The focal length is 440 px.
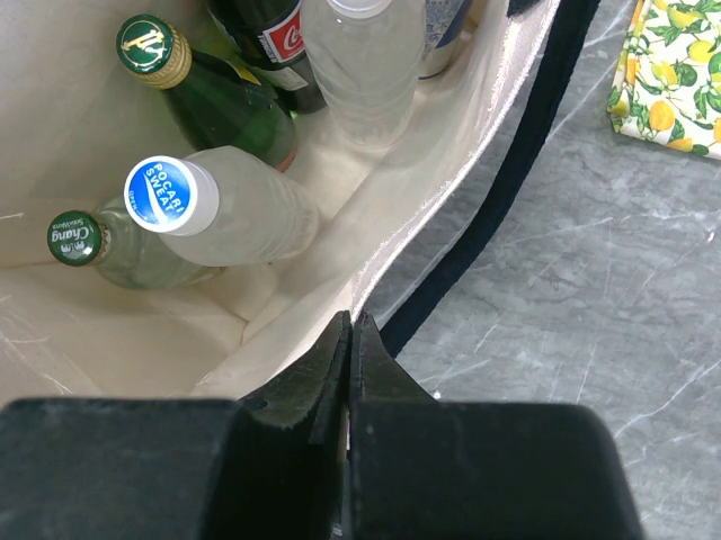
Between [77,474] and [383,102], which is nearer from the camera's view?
[77,474]

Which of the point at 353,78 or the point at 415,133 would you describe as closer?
the point at 353,78

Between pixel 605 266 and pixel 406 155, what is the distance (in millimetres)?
191

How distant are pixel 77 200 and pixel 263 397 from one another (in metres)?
0.239

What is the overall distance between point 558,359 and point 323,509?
1.142 ft

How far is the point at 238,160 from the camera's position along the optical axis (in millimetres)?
212

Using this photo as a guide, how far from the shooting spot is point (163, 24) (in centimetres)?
18.5

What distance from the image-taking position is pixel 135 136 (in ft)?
0.871

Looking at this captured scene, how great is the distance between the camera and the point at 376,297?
0.377 metres

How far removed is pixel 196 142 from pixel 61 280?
10.9cm

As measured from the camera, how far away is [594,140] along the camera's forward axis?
0.362 meters

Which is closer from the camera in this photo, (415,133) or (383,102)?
(383,102)

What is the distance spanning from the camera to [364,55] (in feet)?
0.669

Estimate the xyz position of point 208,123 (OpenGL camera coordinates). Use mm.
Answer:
(-91, 81, -250)

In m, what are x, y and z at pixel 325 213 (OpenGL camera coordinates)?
(-0.037, 0.044, -0.368)

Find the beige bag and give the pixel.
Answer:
(373, 236)

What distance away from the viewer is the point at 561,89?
1.174ft

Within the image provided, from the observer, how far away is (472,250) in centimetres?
36.7
